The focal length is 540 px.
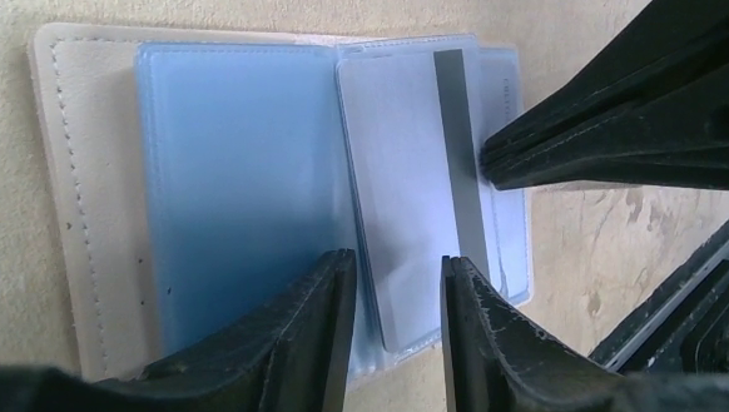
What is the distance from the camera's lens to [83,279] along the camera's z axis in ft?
0.39

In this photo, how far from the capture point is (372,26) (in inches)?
6.31

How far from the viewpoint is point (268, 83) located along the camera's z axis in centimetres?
13.7

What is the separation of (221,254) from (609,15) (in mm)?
222

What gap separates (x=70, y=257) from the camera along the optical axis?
11.7 cm

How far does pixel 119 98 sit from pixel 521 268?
0.490 feet

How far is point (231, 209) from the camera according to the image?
0.13 m

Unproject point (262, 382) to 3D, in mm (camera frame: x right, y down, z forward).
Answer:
(-13, 23, 73)

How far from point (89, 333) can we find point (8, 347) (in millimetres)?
14

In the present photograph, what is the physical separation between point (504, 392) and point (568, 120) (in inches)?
4.01

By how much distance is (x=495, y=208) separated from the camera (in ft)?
0.62

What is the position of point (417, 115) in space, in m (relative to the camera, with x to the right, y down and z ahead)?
(0.017, -0.028, 0.163)

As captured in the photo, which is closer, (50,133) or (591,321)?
(50,133)

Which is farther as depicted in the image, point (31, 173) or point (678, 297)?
point (678, 297)

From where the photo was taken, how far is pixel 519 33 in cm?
20.7

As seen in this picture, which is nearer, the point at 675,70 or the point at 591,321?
the point at 675,70

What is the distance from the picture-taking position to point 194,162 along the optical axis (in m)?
0.13

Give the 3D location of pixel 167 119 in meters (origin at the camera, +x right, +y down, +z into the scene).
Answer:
(-0.043, -0.019, 0.123)

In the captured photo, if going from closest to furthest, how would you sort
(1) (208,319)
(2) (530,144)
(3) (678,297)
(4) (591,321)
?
(1) (208,319) < (2) (530,144) < (4) (591,321) < (3) (678,297)

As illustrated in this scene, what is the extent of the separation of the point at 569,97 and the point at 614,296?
6.95 inches

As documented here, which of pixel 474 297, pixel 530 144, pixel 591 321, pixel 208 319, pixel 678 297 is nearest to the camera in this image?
pixel 474 297

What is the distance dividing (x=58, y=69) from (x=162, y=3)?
0.086 ft

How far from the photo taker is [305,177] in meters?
0.15
